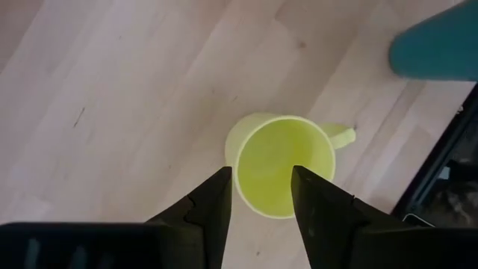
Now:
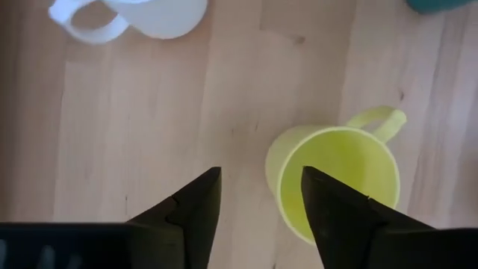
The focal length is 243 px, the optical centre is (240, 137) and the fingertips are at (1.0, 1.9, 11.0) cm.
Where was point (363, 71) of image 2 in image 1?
[337, 94]
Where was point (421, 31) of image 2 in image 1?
[387, 86]
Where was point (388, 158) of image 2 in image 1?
[331, 159]
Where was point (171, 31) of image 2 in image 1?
out of view
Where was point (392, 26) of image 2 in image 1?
[371, 72]
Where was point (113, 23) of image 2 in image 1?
out of view
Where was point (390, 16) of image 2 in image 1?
[373, 64]
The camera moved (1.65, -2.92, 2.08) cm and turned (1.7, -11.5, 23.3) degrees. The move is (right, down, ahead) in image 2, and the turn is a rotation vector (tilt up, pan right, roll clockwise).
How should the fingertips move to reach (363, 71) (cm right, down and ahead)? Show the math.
In image 1: (337, 94)
Lens distortion: small
Without the rotation = (337, 94) rotated by (-1.7, 11.5, -23.3) degrees = (370, 49)
Disparity in y = 49 − 71 = -22 px
Pixels from centre = 49 − 137 = -88 px
Depth = (focal length × move down − pixels from centre × move ahead) ÷ disparity = (243 × (-2.92) − (-88) × 2.08) ÷ (-22) = (-709.56 − (-183.04)) ÷ (-22) = -526.52 ÷ (-22) = 23.9 cm
Right of the camera = (x − centre x) × depth ÷ focal length = (363 − 240) × 23.9 ÷ 243 = 12.1 cm
Down from the camera = (y − centre y) × depth ÷ focal length = (71 − 137) × 23.9 ÷ 243 = -6.5 cm
From the fingertips = (right, down, depth) − fingertips = (12.1, -6.5, 23.9) − (1.0, 1.9, 11.0) = (11.1, -8.4, 12.9) cm
Would closing now pinch that exact spot? no
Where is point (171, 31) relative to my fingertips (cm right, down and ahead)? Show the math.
In image 1: out of view, so can't triangulate
Depth by eye ≈ 19.1 cm
Right of the camera ≈ -5.5 cm
Down from the camera ≈ -8.5 cm
From the fingertips = (right, down, depth) − fingertips = (-5.5, -8.5, 19.1) − (1.0, 1.9, 11.0) = (-6.5, -10.4, 8.1) cm
Would closing now pinch that exact spot? no
